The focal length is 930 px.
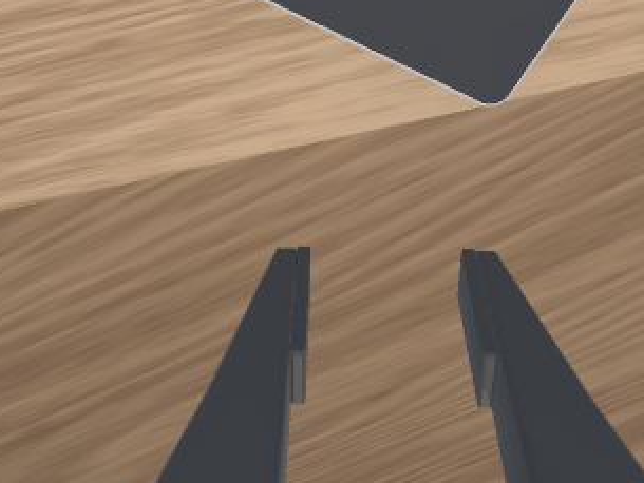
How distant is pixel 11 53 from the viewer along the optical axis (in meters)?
0.39

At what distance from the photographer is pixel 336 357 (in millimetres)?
497

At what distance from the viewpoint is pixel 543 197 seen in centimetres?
44.0

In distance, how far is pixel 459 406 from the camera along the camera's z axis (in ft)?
1.71

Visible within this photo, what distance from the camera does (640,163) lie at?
0.43 meters

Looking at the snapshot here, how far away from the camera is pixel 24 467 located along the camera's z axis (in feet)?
1.77

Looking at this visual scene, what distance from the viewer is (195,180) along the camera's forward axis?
43.0cm

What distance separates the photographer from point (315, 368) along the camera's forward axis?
50.1 centimetres
